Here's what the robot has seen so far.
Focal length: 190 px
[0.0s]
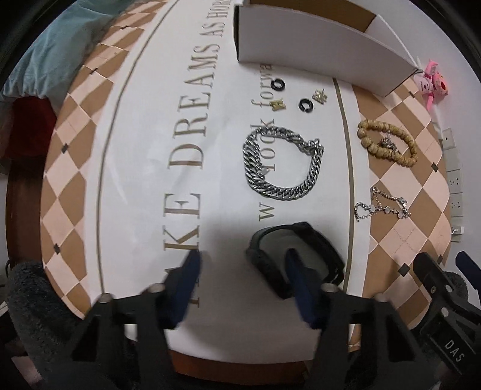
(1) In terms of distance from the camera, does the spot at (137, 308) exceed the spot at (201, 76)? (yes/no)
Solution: no
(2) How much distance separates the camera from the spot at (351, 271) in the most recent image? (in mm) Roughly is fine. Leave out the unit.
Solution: 131
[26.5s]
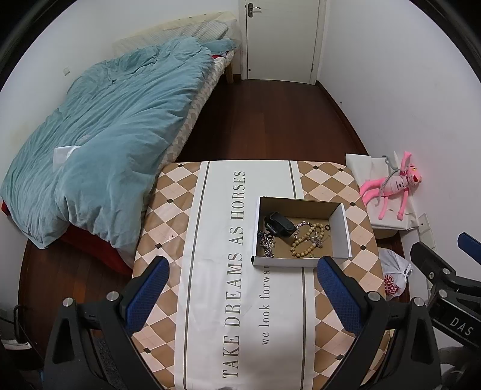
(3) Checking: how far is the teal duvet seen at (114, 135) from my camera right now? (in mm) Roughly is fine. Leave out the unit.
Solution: 364
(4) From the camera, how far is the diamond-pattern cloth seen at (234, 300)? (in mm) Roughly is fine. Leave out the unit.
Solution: 314
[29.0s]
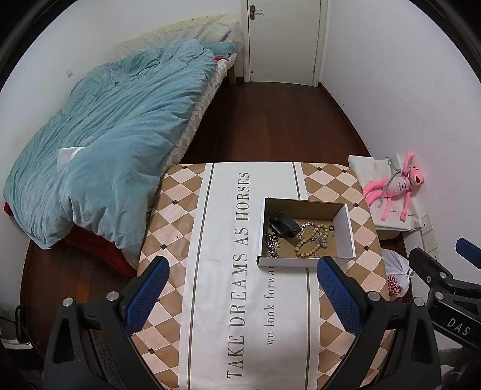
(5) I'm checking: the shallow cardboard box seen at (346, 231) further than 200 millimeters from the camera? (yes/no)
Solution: yes
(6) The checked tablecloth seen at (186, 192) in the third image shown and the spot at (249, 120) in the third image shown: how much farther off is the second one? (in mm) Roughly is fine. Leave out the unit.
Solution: 934
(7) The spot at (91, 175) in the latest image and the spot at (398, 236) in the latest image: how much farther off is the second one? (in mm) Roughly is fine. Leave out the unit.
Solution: 428
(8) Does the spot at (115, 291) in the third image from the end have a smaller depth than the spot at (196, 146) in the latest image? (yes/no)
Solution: yes
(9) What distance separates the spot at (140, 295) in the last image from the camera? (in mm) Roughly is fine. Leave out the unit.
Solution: 67
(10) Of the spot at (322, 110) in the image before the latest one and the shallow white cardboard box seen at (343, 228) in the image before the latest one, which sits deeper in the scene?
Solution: spot at (322, 110) in the image before the latest one
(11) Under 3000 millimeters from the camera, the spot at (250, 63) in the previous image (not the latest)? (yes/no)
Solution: yes
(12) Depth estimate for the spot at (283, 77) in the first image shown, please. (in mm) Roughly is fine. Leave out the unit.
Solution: 143
